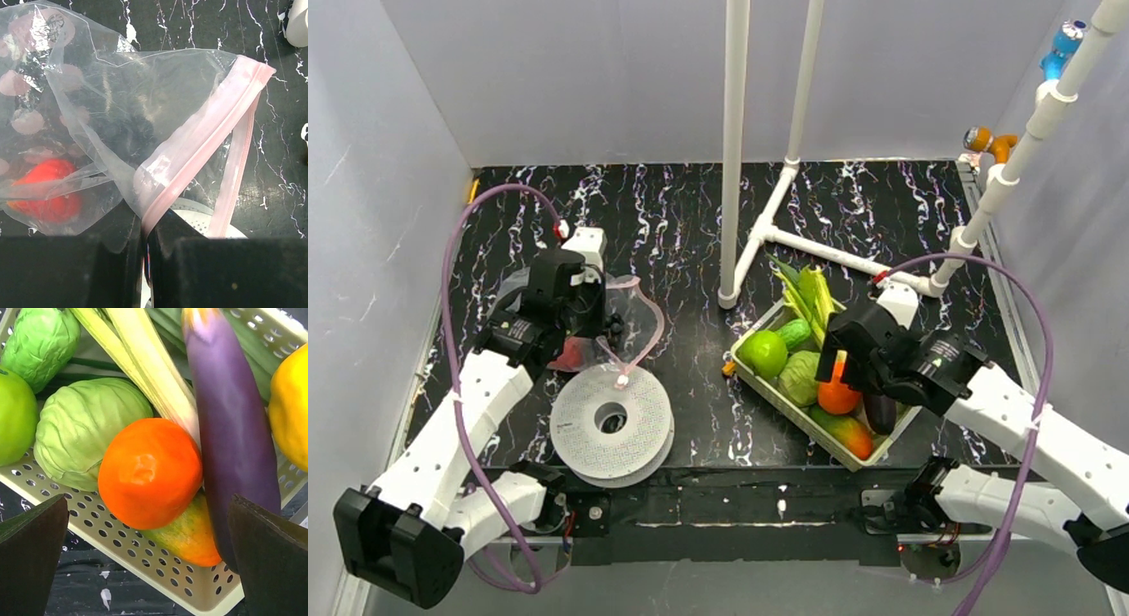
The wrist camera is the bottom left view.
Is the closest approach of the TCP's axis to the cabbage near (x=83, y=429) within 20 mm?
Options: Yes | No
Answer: No
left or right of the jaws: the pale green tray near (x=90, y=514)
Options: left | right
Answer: left
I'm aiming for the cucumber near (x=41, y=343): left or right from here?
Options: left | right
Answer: left
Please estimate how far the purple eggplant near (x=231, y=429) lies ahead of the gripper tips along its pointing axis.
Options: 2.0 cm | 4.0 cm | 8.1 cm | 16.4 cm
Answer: 4.0 cm
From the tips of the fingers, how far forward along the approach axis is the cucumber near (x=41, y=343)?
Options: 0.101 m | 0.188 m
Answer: 0.101 m
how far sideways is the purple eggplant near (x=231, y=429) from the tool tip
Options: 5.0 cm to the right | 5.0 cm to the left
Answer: 5.0 cm to the right
